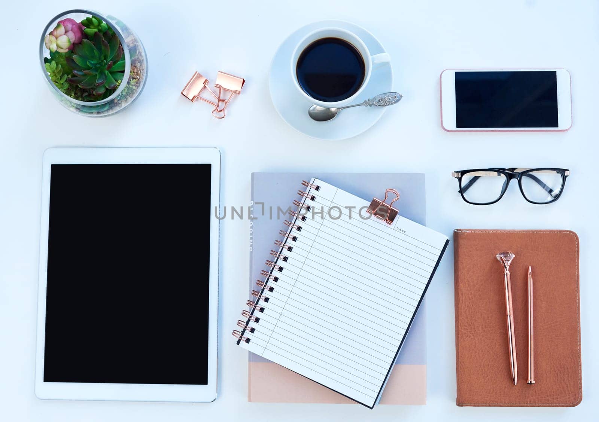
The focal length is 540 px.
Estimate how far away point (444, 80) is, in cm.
66.9
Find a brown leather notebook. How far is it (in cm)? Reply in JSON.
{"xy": [493, 325], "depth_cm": 64.8}
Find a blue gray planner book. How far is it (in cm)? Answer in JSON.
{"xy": [339, 291], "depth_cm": 64.4}
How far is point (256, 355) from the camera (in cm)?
64.9
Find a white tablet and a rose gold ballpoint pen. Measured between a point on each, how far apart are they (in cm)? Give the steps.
White tablet: pixel (128, 274), depth ≈ 66.1 cm
Rose gold ballpoint pen: pixel (509, 311), depth ≈ 63.8 cm
Difference across the image ≈ 45.5 cm
Depth difference = 66.1 − 63.8 = 2.3 cm
Straight-line distance = √(difference across the image² + depth difference²) = √(45.5² + 2.3²) = 45.6 cm
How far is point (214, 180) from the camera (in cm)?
66.9
